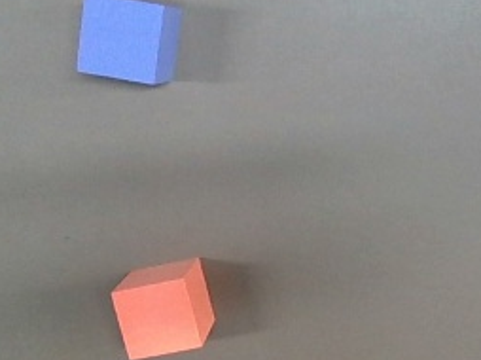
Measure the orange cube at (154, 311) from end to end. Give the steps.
True size ≈ 8.4 cm
Edge pixels: (117, 319), (213, 300)
Size in pixels = √((213 - 117)² + (319 - 300)²) = 98 px
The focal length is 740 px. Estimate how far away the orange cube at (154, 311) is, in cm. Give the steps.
Depth = focal length · true size / size in pixels = 740 · 8.4 / 98 = 63.4 cm
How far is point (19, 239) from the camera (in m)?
0.66
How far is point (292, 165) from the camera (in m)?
0.64
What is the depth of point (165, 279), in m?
0.60
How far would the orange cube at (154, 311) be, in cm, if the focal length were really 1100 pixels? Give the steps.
Depth = focal length · true size / size in pixels = 1100 · 8.4 / 98 = 94.3 cm
